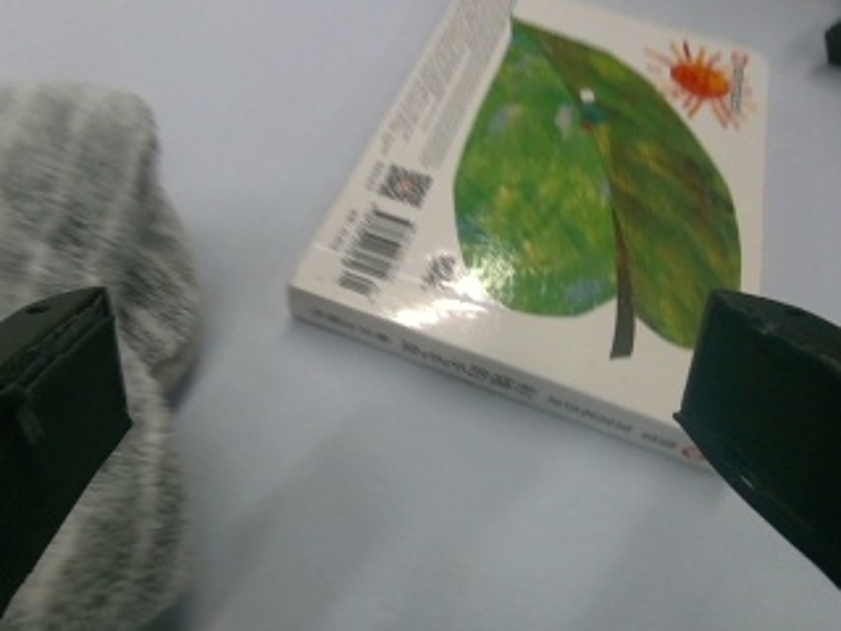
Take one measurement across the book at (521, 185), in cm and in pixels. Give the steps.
Real span ≈ 12.8 cm
Edges: (376, 134), (760, 270)
Span in the image = √((760 − 376)² + (270 − 134)²) = 407 px
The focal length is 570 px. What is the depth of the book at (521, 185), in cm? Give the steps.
Distance from the camera = focal length × real span / span in the image = 570 × 12.8 / 407 = 17.9 cm
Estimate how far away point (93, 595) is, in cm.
11.1
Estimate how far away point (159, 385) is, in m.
0.153
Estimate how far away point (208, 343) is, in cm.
17.0
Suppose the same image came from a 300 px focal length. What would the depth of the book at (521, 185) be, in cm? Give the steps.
Distance from the camera = focal length × real span / span in the image = 300 × 12.8 / 407 = 9.4 cm
